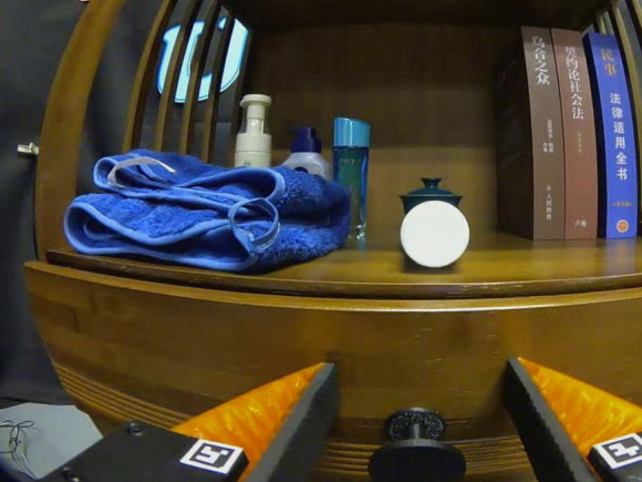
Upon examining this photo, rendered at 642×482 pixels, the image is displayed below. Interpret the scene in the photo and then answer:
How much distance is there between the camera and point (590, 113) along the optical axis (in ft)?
0.895

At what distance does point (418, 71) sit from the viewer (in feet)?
1.524

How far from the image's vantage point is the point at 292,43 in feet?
1.651

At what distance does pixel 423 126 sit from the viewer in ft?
1.546

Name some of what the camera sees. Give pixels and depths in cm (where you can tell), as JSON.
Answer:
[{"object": "teal bottle", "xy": [350, 167], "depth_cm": 36.9}, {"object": "desk", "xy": [588, 260]}, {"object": "white round lid-faced jar", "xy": [434, 235], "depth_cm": 19.0}, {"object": "smaller pump bottle", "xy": [306, 151], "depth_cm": 40.9}]

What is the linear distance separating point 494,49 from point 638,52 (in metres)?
0.235

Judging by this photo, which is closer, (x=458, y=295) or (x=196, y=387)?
(x=458, y=295)

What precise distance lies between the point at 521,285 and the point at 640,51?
390 millimetres

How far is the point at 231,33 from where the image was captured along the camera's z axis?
1.455ft

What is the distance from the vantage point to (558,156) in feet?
0.956

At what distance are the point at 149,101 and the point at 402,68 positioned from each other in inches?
14.04

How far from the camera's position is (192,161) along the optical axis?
0.315 meters

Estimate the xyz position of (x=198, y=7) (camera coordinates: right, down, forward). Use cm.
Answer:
(-18.1, -31.8, 34.3)

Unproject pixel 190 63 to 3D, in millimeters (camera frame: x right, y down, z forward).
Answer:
(-178, -239, 379)

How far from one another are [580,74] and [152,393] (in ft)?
1.593

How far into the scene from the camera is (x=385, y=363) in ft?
0.475

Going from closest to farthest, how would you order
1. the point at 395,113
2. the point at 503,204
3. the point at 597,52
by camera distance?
the point at 597,52, the point at 503,204, the point at 395,113

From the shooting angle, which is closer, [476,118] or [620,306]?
[620,306]
